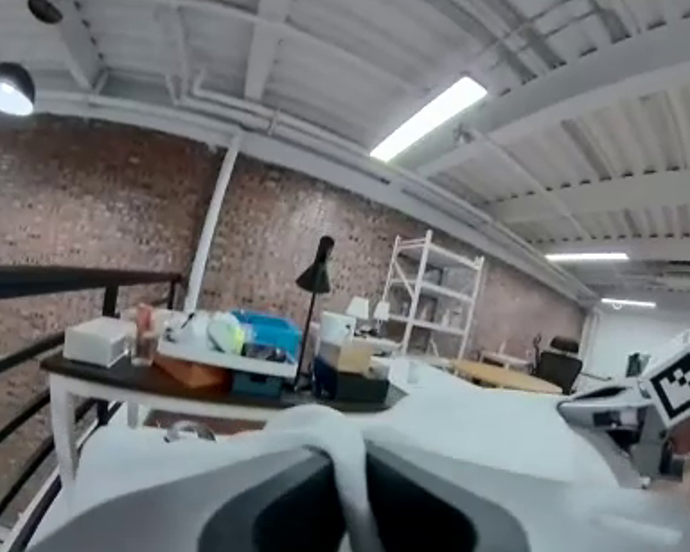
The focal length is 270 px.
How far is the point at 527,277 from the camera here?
14.755 ft

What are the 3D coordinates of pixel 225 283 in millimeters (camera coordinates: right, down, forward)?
(-1236, 58, 2680)

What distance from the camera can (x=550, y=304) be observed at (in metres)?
4.82

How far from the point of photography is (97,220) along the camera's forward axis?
7.216ft

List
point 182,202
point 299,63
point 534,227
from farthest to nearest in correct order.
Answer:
point 534,227
point 182,202
point 299,63

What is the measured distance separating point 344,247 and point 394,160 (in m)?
1.19

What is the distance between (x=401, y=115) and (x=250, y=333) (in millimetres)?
2607

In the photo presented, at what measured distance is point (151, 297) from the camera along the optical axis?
2.39 meters

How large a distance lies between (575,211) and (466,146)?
1686 millimetres

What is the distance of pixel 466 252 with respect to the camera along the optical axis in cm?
389.9

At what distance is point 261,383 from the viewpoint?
2.301 feet

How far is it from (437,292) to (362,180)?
5.395ft

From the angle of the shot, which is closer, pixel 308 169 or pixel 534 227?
pixel 308 169

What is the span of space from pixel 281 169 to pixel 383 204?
51.40 inches

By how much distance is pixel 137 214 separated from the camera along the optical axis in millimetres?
2362

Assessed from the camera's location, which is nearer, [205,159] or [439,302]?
[205,159]

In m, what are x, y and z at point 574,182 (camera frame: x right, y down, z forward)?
(2.646, -1.160, 2.574)

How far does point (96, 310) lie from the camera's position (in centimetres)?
215.8

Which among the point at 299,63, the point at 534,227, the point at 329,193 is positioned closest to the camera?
the point at 299,63

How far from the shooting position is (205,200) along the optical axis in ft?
8.63

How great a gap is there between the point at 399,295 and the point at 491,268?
1.87 metres

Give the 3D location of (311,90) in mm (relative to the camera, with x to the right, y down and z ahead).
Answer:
(-318, -1806, 2408)
